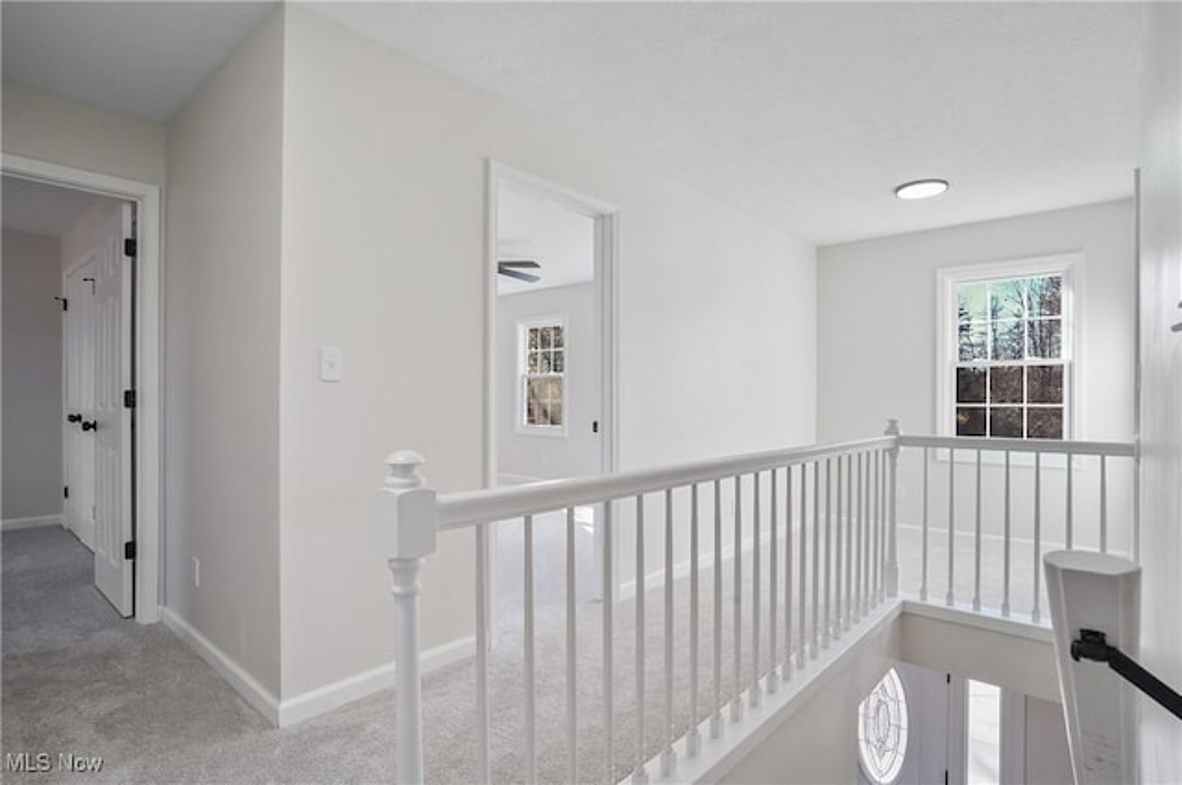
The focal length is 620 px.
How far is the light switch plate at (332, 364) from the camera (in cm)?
214.1
